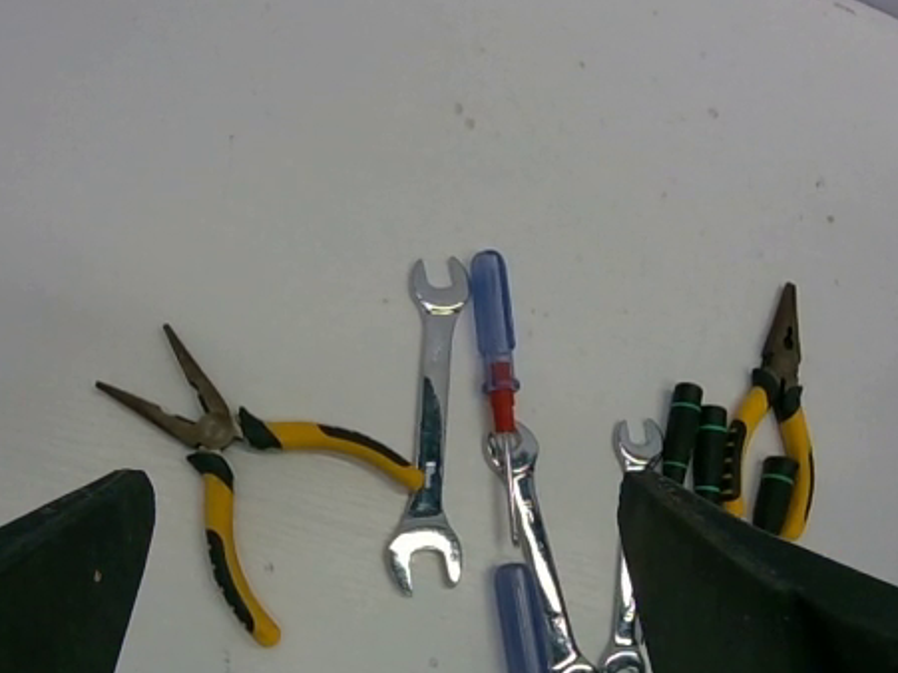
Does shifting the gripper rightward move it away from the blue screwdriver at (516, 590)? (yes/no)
No
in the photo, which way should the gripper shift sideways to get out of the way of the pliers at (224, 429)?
Right
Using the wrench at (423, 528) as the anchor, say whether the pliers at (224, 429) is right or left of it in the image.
Left
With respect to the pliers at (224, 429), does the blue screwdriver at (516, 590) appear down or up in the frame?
Down
